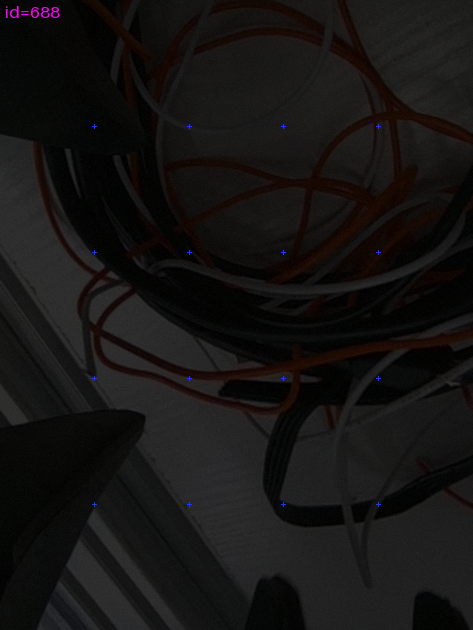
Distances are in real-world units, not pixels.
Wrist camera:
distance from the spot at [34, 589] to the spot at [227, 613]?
22.3 centimeters

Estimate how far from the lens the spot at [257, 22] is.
15.8 centimeters

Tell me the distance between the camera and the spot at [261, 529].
24.7 centimeters

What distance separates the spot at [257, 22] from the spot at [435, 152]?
5.8 centimeters

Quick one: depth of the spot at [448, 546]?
22.6 centimeters

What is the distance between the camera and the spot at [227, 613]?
28.3 centimeters

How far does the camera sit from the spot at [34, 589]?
8.2 centimeters

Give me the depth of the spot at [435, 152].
16.3 centimeters

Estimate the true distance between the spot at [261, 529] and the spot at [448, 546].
6.8 centimeters

